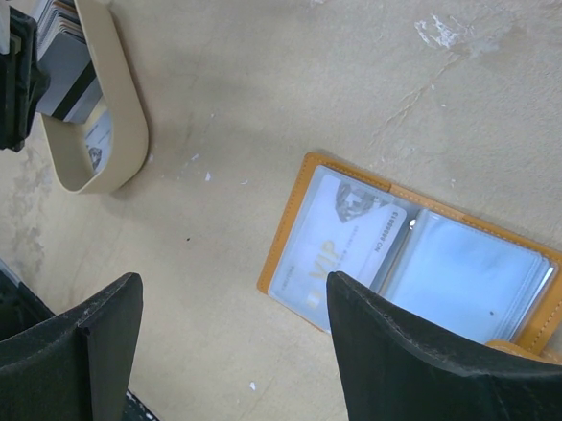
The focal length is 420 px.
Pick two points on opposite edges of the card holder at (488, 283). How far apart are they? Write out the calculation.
Physical size ≈ 15.8 cm
Opposite edges: (281, 223), (550, 336)
Apparent size = √((550 − 281)² + (336 − 223)²) = 292 px
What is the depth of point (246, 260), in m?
0.311
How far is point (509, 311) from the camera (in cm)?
20.2
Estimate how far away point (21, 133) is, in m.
0.299
